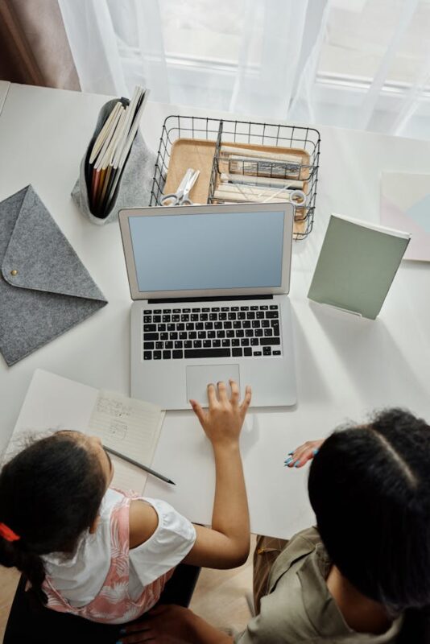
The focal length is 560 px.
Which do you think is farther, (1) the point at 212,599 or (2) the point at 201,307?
(1) the point at 212,599

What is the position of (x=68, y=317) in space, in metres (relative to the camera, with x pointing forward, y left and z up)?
(1.01, 0.26, 0.01)

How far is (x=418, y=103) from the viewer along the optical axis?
157cm

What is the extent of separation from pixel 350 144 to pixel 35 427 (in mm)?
830

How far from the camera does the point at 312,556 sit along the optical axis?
0.78m

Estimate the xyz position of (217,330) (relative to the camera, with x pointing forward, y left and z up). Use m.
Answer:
(0.98, 0.00, -0.01)

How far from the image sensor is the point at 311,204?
3.59 ft

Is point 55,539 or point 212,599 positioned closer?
point 55,539

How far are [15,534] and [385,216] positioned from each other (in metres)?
0.85

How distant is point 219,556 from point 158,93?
125 cm

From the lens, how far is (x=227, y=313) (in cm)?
98

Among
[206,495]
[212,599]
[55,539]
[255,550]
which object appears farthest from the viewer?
[212,599]

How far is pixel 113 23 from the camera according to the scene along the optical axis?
144cm

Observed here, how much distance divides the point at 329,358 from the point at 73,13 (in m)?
1.06

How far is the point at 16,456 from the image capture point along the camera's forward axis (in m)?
0.73

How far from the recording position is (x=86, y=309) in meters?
1.02

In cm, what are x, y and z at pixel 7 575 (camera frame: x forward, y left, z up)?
(142, 53, -65)

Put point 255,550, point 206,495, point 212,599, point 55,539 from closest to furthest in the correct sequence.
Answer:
point 55,539, point 206,495, point 255,550, point 212,599

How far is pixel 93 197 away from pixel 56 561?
63 cm

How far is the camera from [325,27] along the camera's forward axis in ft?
4.49

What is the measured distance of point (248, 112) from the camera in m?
1.62

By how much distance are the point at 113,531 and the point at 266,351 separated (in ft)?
1.25

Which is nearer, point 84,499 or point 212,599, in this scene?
point 84,499
